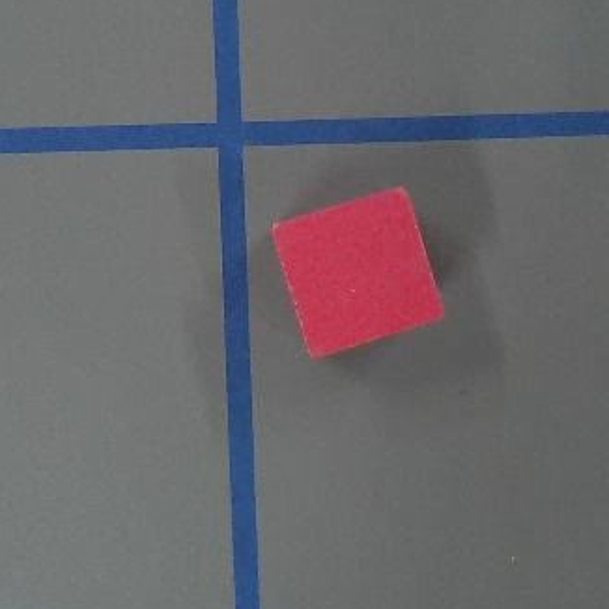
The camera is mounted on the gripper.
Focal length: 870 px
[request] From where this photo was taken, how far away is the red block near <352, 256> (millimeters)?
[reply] 300 millimeters
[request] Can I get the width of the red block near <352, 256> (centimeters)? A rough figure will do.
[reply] 5 centimeters
